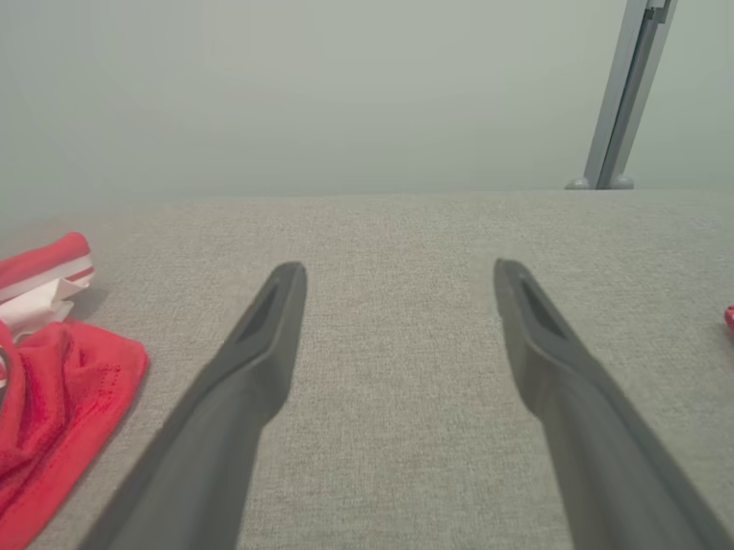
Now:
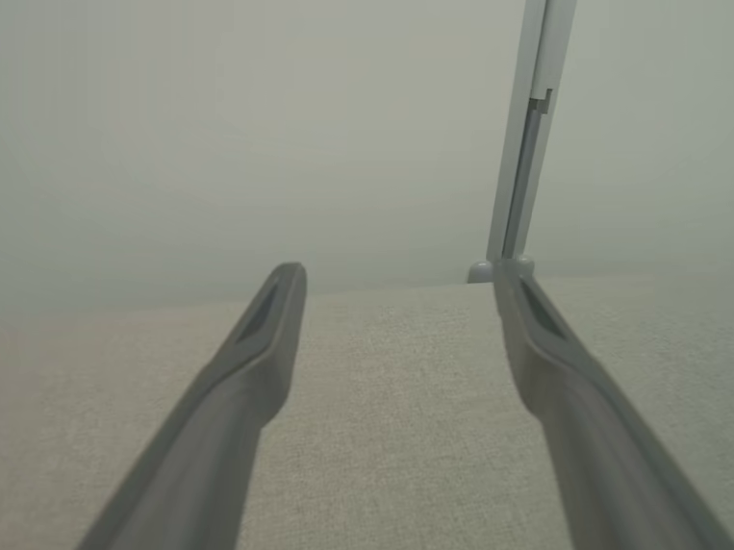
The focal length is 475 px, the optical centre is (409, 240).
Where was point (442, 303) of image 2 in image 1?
[548, 199]
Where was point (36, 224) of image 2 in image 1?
[178, 126]
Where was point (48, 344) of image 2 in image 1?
[211, 213]
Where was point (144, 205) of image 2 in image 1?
[268, 110]
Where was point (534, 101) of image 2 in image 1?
[650, 10]
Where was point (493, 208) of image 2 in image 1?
[596, 123]
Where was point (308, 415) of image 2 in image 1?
[432, 274]
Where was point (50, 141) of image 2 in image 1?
[189, 49]
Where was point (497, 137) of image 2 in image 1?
[607, 48]
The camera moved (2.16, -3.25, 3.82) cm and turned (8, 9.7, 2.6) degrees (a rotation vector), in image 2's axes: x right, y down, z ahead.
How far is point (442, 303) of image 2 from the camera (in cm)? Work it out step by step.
In image 1: (548, 199)
Lens distortion: small
With the camera's turn undone = (548, 199) rotated by (-8, -9.7, -2.6) degrees = (463, 262)
Parallax in y = 262 − 303 = -41 px
Pixels from centre = 262 − 240 = 22 px
Depth = (focal length × move down − pixels from centre × move ahead) / parallax = (475 × (-3.25) − 22 × 3.82) / (-41) = (-1543.75 − 84.04) / (-41) = -1627.79 / (-41) = 39.7 cm
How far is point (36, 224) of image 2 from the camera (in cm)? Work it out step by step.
In image 1: (178, 126)
Lens distortion: too large to triangulate
Depth by eye ≈ 54.2 cm
